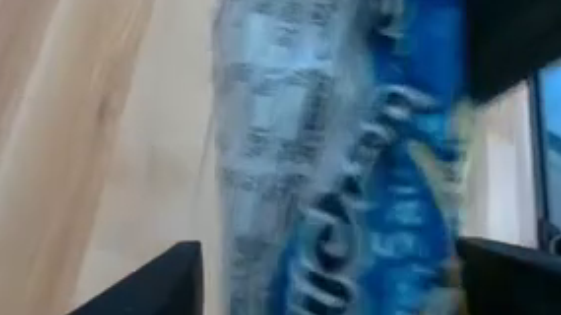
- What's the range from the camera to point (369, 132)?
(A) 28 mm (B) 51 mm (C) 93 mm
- (C) 93 mm
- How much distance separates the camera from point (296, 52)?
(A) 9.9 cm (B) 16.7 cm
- (A) 9.9 cm
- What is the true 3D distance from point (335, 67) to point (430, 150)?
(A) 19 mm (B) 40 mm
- (A) 19 mm
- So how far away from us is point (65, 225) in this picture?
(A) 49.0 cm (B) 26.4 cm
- (B) 26.4 cm
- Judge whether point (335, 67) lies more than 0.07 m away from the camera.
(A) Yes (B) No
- (A) Yes
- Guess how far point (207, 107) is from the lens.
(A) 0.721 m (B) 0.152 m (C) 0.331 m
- (C) 0.331 m
